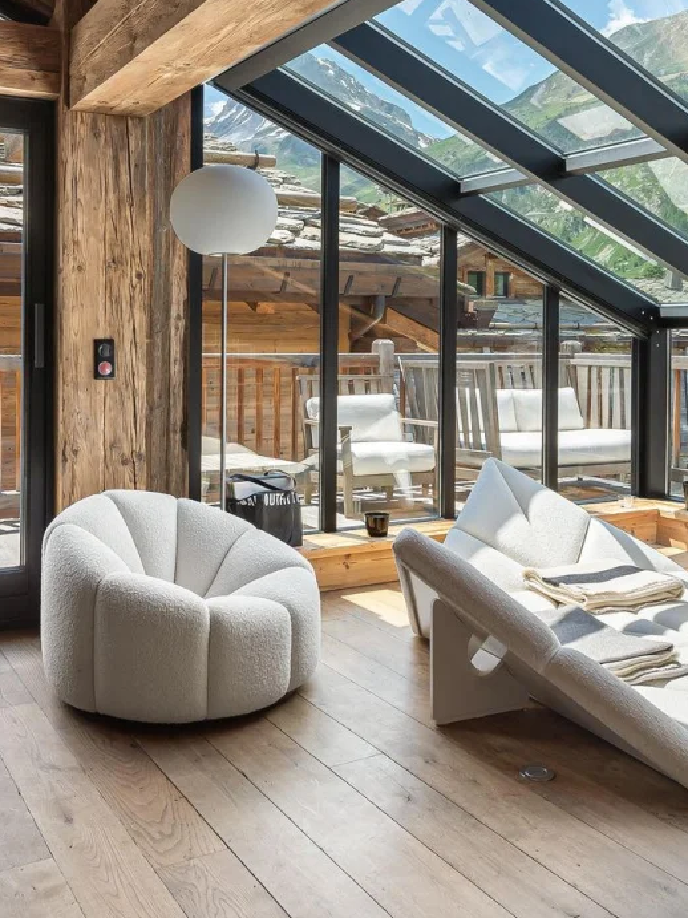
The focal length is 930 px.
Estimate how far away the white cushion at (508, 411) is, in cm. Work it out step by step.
Endpoints: (504, 389), (509, 432)
Actual span: about 25.1 cm
Apparent span = sqrt((509 - 504)^2 + (432 - 389)^2) = 43 px
Distance = focal length * actual span / apparent span = 930 * 25.1 / 43 = 542.9 cm
